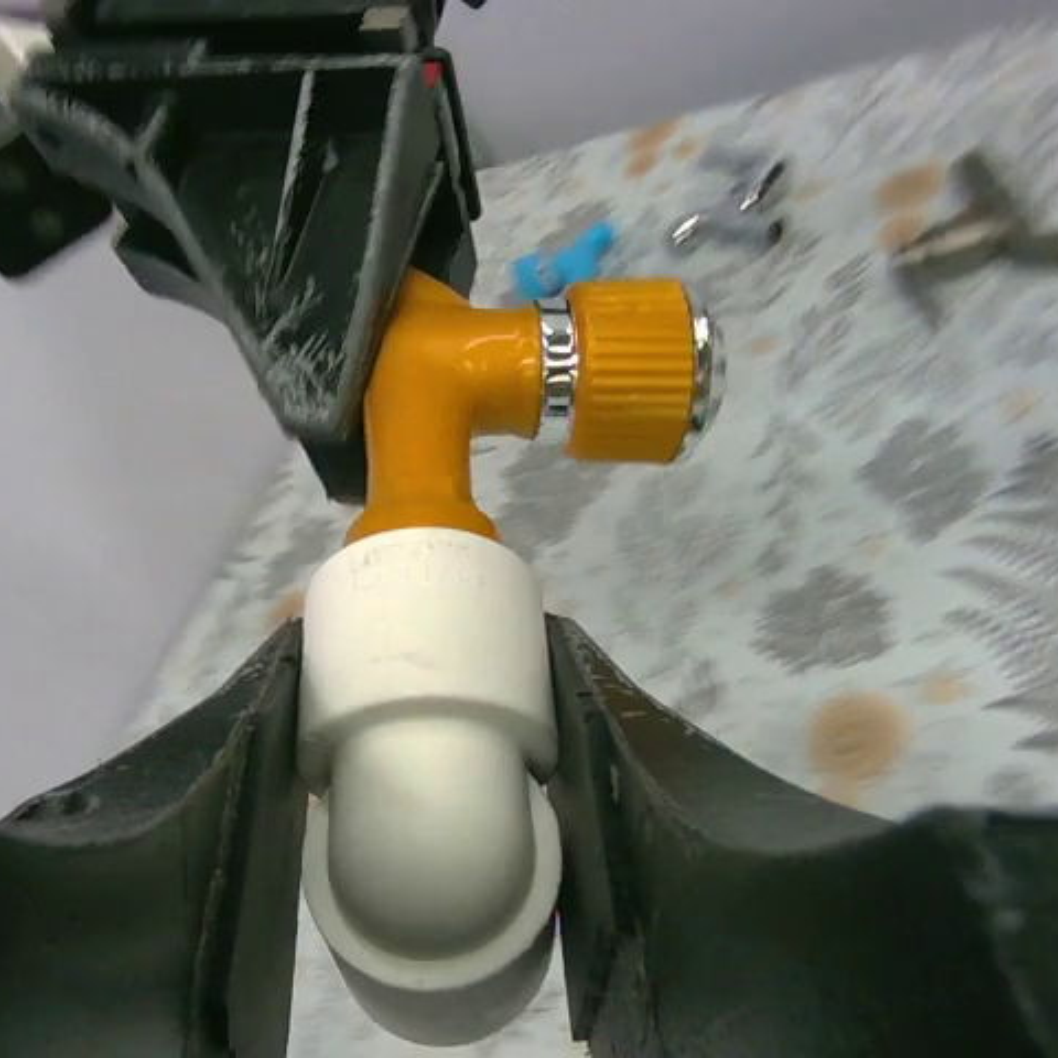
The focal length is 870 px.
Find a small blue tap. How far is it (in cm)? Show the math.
Pixel: (538, 274)
Endpoints: (515, 286), (614, 242)
Size in the image = sqrt((614 - 515)^2 + (286 - 242)^2) = 108 px
Actual size: about 8.2 cm
Depth = focal length * actual size / size in the image = 870 * 8.2 / 108 = 66.1 cm
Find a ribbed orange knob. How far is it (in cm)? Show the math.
Pixel: (633, 413)
Endpoints: (631, 283), (631, 461)
Size in the image = 461 - 283 = 178 px
Actual size: about 3.3 cm
Depth = focal length * actual size / size in the image = 870 * 3.3 / 178 = 16.1 cm
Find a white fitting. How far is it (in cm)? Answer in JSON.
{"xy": [426, 728], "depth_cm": 10.9}
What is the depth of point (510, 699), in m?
0.111
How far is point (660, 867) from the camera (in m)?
0.077
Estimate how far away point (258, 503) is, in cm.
76.7
